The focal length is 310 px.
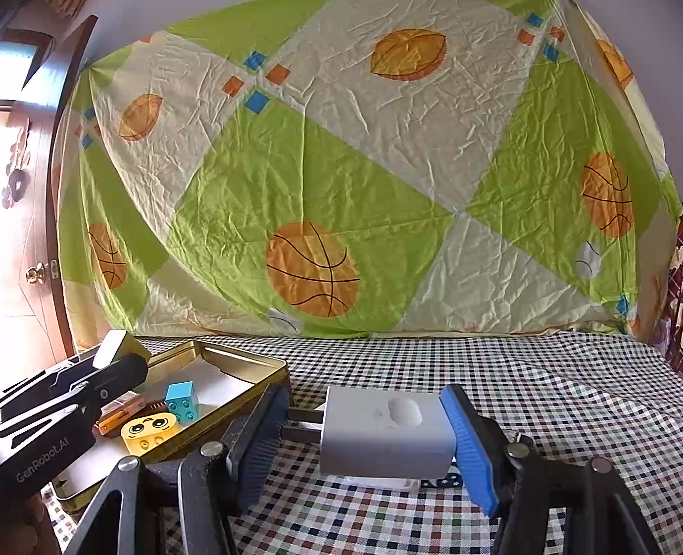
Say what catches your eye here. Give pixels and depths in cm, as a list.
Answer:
- yellow face block (151, 432): 21.0 cm
- white plug adapter (383, 432): 9.2 cm
- checkered bench (582, 405): 24.0 cm

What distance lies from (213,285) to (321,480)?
436 millimetres

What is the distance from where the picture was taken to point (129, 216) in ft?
1.815

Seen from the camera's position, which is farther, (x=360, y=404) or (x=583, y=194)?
(x=583, y=194)

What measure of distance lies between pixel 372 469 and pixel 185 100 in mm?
668

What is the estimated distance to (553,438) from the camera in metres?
0.204

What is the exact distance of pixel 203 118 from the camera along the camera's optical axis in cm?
48.1

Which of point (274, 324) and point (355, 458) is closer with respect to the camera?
point (355, 458)

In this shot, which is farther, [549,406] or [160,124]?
[160,124]

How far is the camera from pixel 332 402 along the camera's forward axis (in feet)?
0.346

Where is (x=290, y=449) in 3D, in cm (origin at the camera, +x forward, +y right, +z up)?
(24.8, -5.0, -15.8)

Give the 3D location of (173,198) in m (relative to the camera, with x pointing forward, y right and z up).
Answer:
(0.512, -0.324, 0.158)

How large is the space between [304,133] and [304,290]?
0.261 metres

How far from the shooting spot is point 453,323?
0.474 meters

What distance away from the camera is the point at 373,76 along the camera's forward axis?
1.409ft

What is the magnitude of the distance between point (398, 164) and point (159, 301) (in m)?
0.543

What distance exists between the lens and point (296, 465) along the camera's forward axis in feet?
0.739

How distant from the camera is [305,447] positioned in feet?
0.823
